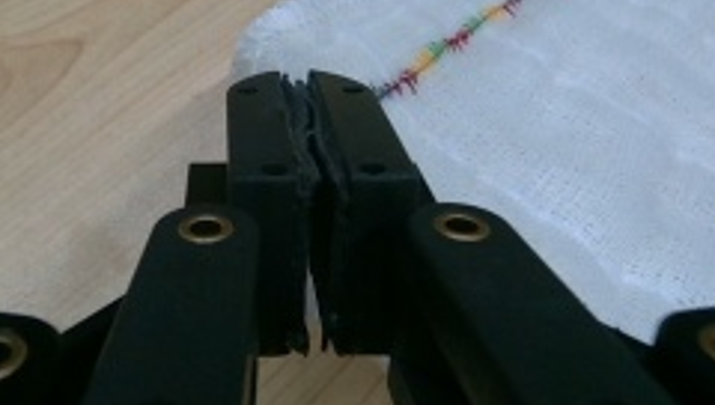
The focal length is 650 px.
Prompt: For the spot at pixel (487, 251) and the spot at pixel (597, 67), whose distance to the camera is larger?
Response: The spot at pixel (597, 67)

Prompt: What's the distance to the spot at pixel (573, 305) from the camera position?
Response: Around 0.068m

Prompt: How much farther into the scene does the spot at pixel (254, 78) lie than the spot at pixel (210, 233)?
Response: Around 0.038m

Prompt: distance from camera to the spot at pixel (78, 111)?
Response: Around 0.152m

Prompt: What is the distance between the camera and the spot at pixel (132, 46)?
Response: Around 0.163m

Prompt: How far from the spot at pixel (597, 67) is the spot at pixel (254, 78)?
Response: Around 0.106m

